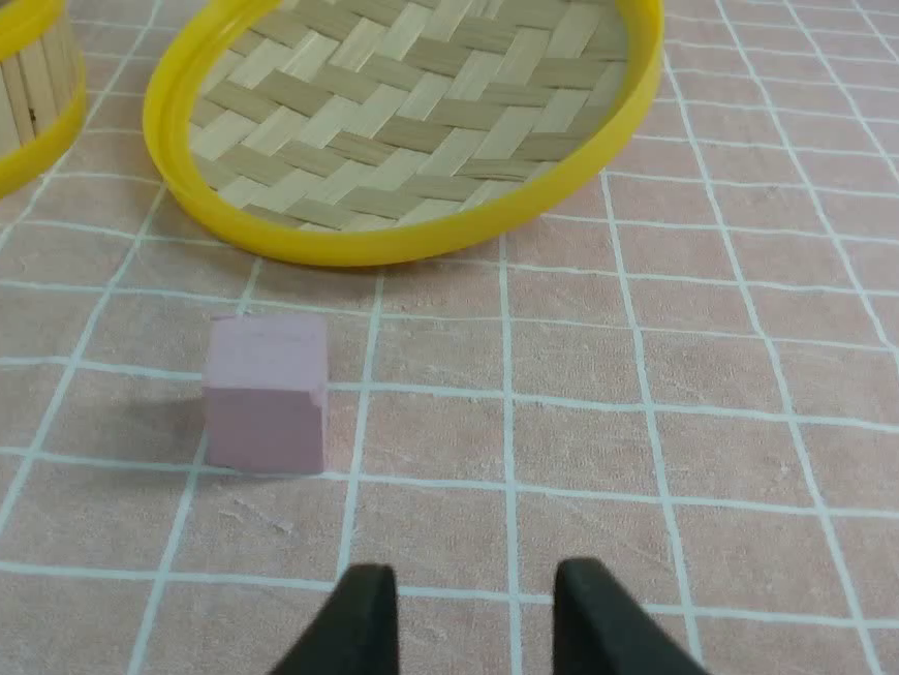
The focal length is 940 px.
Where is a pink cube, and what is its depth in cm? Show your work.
Location: (267, 363)
Opposite edges: (265, 316), (265, 471)
Apparent size = 471 - 316 = 155 px
Physical size ≈ 4.7 cm
Depth = focal length · physical size / apparent size = 940 · 4.7 / 155 = 28.5 cm
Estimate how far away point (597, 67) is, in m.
0.393
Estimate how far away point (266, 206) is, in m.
0.384
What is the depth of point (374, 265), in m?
0.349
